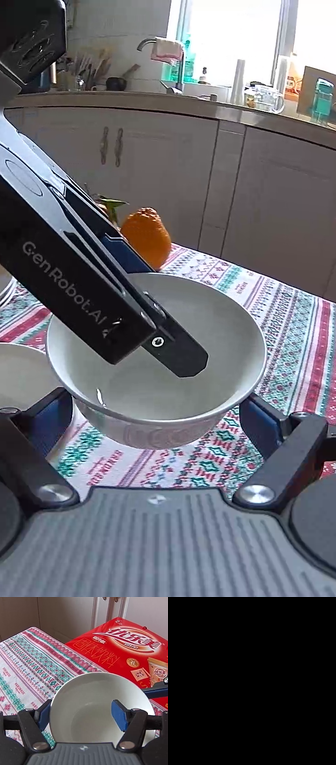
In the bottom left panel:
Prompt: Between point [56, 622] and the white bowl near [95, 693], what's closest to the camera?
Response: white bowl near [95, 693]

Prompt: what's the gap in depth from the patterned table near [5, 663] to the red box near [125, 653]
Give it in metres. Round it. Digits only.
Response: 0.07

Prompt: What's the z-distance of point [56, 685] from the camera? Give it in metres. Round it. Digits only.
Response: 0.33

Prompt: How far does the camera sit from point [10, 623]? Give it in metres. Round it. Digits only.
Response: 0.95

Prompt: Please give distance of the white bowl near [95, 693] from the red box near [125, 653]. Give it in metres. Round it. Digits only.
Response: 0.31

